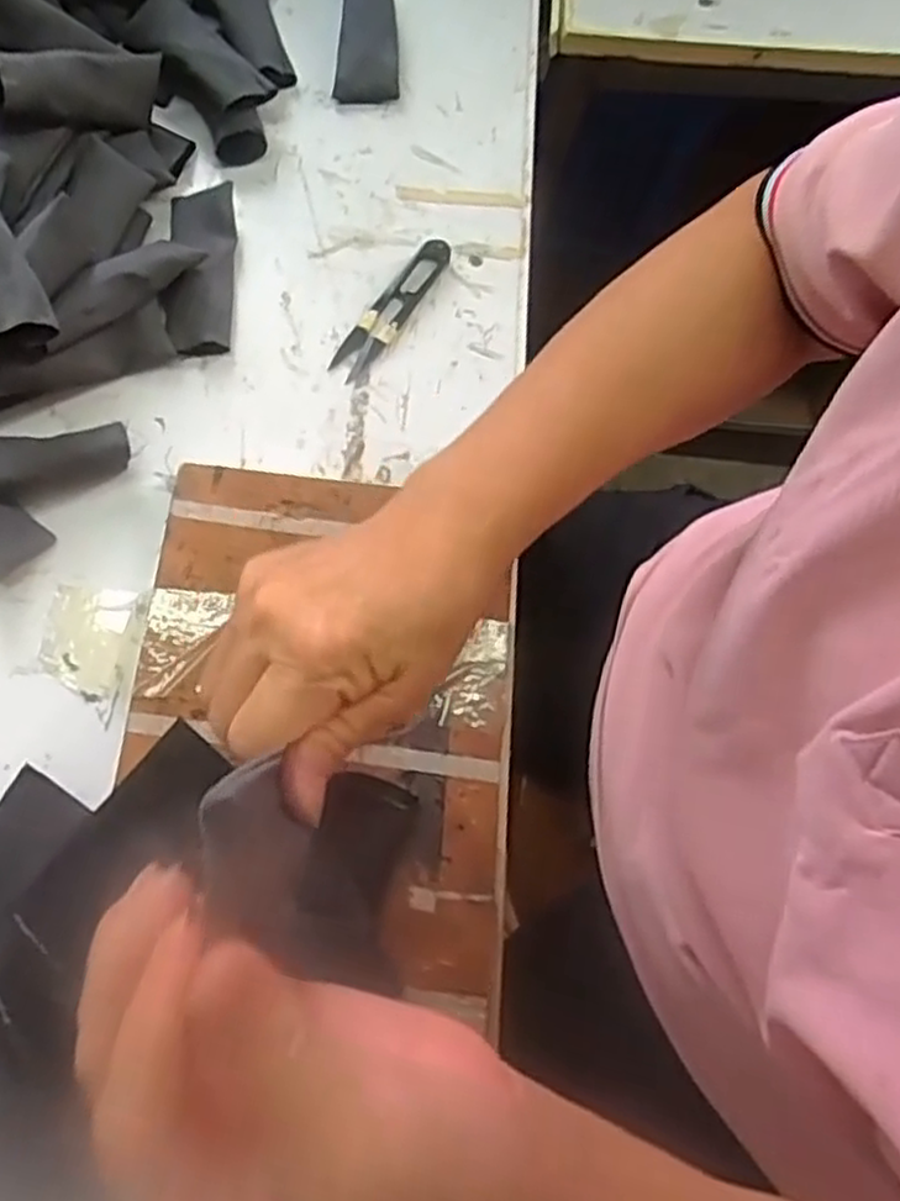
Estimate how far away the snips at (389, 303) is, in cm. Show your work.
Edges: (450, 246), (345, 382)
True size ≈ 9.9 cm
Size in the image = √((450 - 345)² + (382 - 246)²) = 172 px
Focal length ≈ 860 px
Depth = focal length × true size / size in the image = 860 × 9.9 / 172 = 49.5 cm
